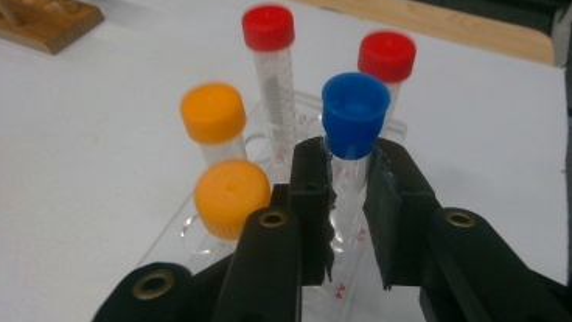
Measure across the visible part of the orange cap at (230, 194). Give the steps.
Physical span ≈ 2.1 cm
Edges: (204, 224), (256, 166)
Apparent span = √((256 - 204)² + (224 - 166)²) = 78 px
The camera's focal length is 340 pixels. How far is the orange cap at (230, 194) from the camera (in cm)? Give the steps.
Distance = focal length × physical span / apparent span = 340 × 2.1 / 78 = 9.2 cm
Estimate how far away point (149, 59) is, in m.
0.317
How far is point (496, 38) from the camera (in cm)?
37.5
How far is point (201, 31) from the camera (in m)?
0.345
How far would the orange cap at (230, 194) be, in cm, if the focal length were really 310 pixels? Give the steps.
Distance = focal length × physical span / apparent span = 310 × 2.1 / 78 = 8.3 cm
